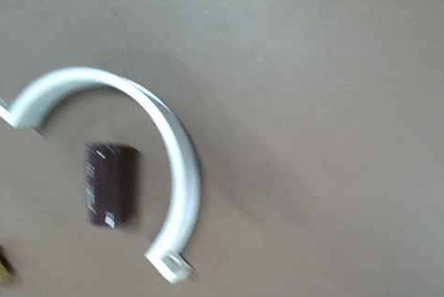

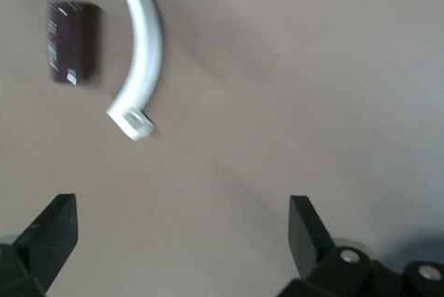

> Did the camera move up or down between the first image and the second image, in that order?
Down
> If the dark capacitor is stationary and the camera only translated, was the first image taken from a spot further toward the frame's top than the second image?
Yes
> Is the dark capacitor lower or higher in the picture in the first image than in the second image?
Lower
